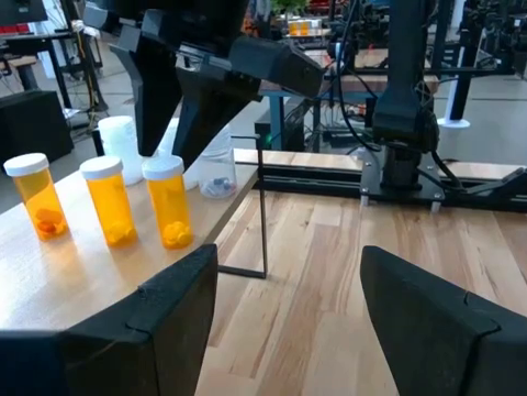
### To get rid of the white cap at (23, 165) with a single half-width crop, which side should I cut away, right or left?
Left.

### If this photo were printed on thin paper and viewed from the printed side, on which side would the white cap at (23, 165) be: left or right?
Left.

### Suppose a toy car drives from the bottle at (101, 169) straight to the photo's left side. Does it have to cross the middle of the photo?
No.

